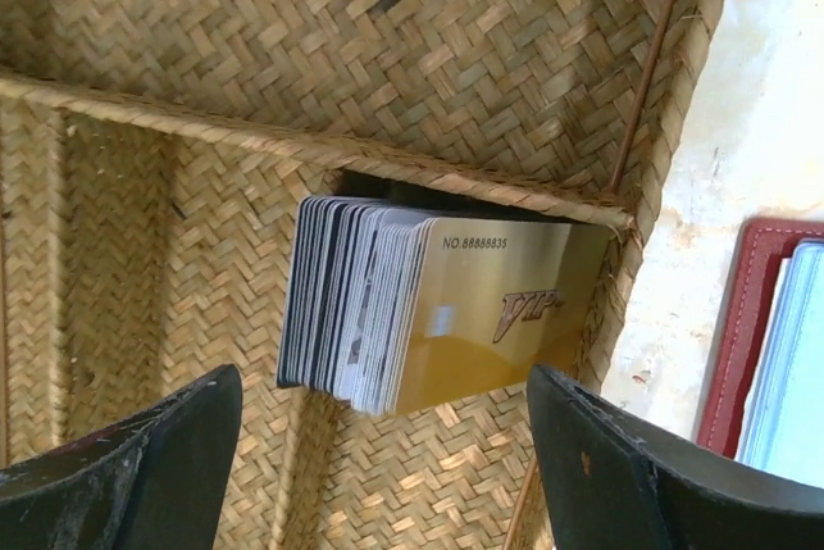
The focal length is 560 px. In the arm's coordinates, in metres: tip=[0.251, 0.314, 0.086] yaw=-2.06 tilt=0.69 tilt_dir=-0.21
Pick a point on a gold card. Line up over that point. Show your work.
Gold card: pixel (509, 272)
Where the gripper would land: (384, 375)
Offset right in the picture ≈ 0.031 m
Offset up in the picture ≈ 0.025 m
Picture right, in the arm's axes = (cos(yaw), sin(yaw)) = (cos(-2.06), sin(-2.06)) = (-0.470, -0.883)
Picture up, in the arm's axes = (-sin(yaw), cos(yaw)) = (0.883, -0.470)
Move = offset right · picture right + offset up · picture up = 0.031 · (-0.470, -0.883) + 0.025 · (0.883, -0.470) = (0.008, -0.039) m
Goal = tip + move = (0.251, 0.314) + (0.008, -0.039) = (0.259, 0.275) m
Length of the move = √(0.008² + (-0.039)²) = 0.040 m
Already lined up (within 0.02 m)? 0.040 ≥ 0.02, so no
